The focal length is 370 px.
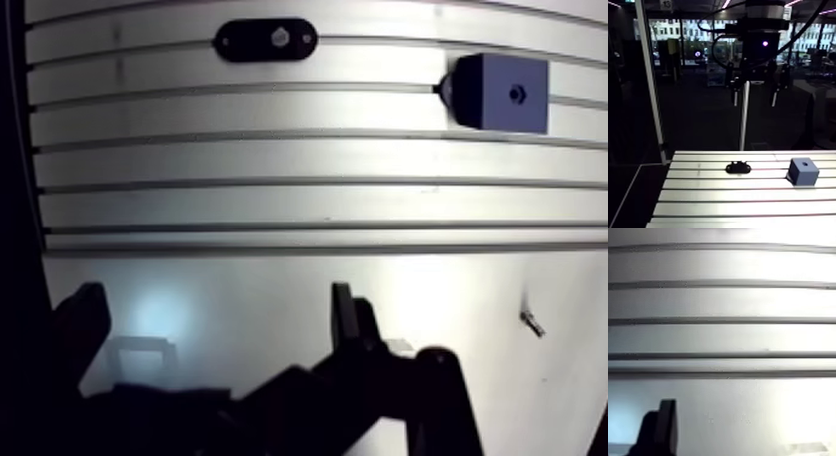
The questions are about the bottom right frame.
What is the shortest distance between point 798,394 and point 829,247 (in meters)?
0.21

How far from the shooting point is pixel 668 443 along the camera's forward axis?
0.13 meters

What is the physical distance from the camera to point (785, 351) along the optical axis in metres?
0.51

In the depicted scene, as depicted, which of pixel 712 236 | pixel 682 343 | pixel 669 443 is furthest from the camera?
pixel 682 343

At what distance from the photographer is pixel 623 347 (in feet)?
1.63

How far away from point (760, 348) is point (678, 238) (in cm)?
18.7

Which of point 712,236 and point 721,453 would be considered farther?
point 721,453

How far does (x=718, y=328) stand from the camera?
49.9 cm

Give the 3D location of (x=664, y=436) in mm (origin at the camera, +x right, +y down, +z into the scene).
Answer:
(-21, 35, 131)

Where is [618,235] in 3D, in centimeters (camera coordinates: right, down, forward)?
(-13.6, -14.5, 46.1)

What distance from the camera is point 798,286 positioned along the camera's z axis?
1.625ft

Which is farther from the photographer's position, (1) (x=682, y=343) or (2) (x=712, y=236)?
(1) (x=682, y=343)

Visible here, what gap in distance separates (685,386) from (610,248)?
0.22 metres

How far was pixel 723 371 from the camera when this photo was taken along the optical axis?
0.52m

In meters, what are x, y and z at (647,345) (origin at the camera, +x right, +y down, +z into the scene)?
(-0.103, 0.004, 0.499)

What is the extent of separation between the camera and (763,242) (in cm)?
47.4

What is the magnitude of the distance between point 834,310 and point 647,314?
0.26 m

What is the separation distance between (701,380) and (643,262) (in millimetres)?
179

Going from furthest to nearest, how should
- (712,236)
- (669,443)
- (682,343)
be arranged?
(682,343) → (712,236) → (669,443)

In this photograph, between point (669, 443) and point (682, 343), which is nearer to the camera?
point (669, 443)

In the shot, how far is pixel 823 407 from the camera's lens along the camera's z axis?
1.719ft

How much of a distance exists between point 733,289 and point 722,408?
0.17 m

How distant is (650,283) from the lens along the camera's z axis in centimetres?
48.3
